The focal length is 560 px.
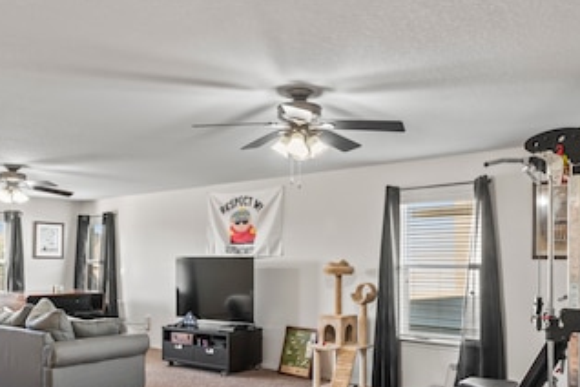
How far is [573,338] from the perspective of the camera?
9.27ft

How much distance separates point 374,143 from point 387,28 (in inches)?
91.3

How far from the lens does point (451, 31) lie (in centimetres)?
263

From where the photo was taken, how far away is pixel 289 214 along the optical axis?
6.69m

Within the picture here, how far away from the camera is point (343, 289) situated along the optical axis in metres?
6.09

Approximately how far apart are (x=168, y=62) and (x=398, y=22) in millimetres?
1240

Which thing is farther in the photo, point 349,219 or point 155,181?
point 155,181

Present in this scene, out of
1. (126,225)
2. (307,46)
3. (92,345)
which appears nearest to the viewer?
(307,46)

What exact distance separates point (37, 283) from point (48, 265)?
34 centimetres

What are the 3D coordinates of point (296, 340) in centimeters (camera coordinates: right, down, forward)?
(8, 175, 642)

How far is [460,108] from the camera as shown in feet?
12.5

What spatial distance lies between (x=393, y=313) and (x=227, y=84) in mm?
3174

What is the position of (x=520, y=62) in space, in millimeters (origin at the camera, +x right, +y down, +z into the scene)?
(1223, -675, 2977)

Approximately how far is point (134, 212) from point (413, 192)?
15.8 feet

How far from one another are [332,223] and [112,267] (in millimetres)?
4247

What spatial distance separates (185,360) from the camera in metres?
6.72

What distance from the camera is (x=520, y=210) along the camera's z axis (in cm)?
495

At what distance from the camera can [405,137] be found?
15.3ft

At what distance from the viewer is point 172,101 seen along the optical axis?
3767 millimetres

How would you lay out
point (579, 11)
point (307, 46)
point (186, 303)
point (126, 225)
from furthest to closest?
point (126, 225), point (186, 303), point (307, 46), point (579, 11)

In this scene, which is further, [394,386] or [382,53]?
[394,386]

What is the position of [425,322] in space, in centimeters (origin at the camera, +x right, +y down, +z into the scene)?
(140, 132, 550)

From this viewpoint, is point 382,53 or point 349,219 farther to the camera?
point 349,219
